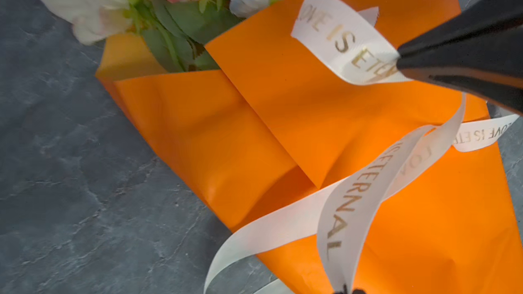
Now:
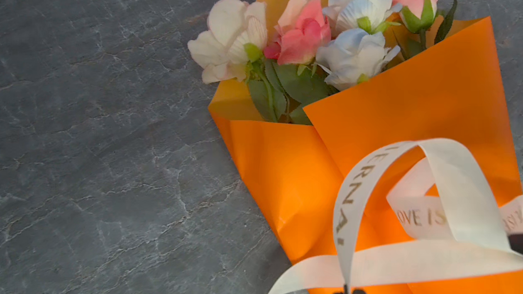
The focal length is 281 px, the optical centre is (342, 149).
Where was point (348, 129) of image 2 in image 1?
[268, 66]
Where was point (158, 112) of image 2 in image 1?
[33, 91]
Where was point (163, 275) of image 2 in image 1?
[89, 279]
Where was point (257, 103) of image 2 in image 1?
[159, 58]
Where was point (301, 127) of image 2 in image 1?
[208, 74]
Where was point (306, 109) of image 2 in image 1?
[208, 49]
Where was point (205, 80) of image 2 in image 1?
[82, 40]
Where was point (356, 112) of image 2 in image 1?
[275, 43]
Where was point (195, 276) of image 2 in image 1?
[128, 272]
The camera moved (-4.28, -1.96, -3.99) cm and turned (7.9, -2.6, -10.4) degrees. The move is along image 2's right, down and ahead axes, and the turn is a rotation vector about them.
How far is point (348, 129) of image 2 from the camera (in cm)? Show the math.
In image 1: (268, 66)
Lens distortion: small, but non-square pixels can throw off triangulation
Depth by eye ≈ 26.0 cm
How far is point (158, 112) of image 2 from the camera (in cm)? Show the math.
In image 1: (33, 91)
Lens distortion: small
Without the rotation = (33, 91) rotated by (-7.9, 2.6, 10.4) degrees = (79, 83)
Disparity in x = 79 − 158 = -79 px
Pixels from centre = 79 − 342 = -263 px
Depth = (focal length × move right − pixels from centre × move ahead) ÷ disparity = (281 × (-4.28) − (-263) × (-3.99)) ÷ (-79) = (-1202.68 − 1049.37) ÷ (-79) = -2252.05 ÷ (-79) = 28.5 cm
